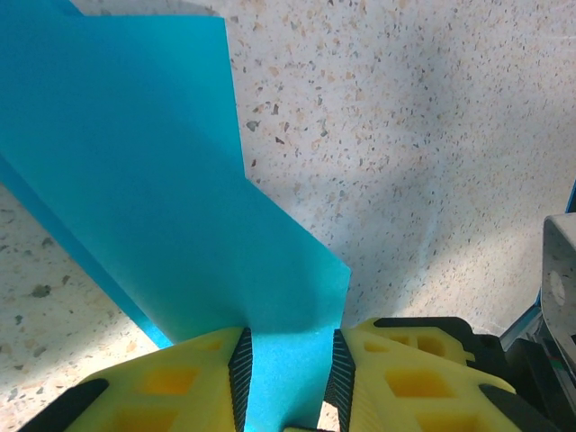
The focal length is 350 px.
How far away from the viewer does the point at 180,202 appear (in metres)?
0.081

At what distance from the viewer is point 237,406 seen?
7.6 cm

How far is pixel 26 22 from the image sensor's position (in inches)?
2.37

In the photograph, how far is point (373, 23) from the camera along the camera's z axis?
0.129 m

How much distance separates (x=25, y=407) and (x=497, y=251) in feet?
1.090

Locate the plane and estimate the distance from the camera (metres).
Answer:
(162, 180), 0.078 metres

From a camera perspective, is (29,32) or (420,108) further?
(420,108)

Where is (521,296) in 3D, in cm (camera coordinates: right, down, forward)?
(28.2, 9.8, 41.9)

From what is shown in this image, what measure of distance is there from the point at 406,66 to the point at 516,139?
0.162 meters

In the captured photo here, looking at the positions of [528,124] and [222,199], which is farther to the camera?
[528,124]

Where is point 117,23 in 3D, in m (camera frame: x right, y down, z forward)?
(-0.035, -0.039, 0.071)

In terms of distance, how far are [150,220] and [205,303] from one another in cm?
2.6

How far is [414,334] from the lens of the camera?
14.1cm

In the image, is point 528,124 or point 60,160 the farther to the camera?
point 528,124

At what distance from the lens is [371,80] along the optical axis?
137mm

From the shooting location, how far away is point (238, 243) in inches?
3.45

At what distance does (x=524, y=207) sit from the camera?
1.052ft

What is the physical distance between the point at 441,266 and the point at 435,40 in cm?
14.2
